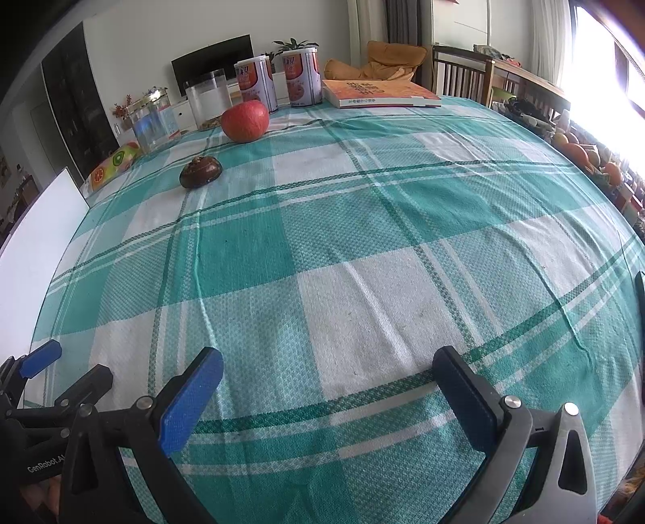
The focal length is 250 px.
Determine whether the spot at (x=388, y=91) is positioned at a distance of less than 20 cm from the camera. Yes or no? no
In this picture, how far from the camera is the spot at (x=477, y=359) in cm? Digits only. 10.4
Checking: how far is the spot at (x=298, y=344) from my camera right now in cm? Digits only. 12.0
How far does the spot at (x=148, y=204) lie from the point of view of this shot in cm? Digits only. 23.0
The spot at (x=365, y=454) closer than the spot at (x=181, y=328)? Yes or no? yes
